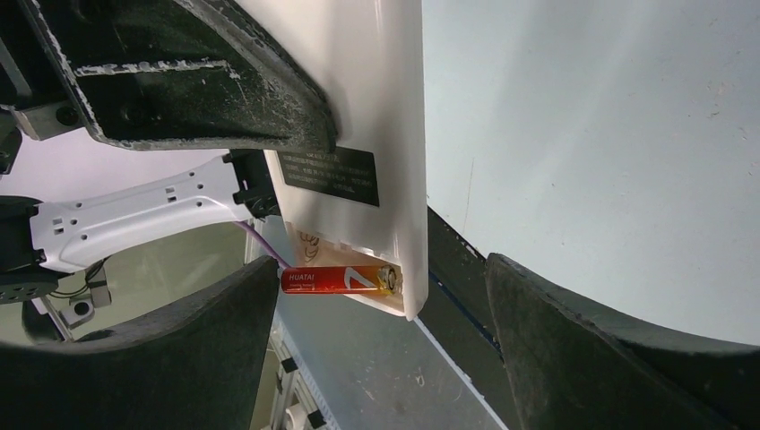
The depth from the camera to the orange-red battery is 5.4 inches.
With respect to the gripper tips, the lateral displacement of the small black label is 0.5 inches left.
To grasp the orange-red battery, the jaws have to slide left.
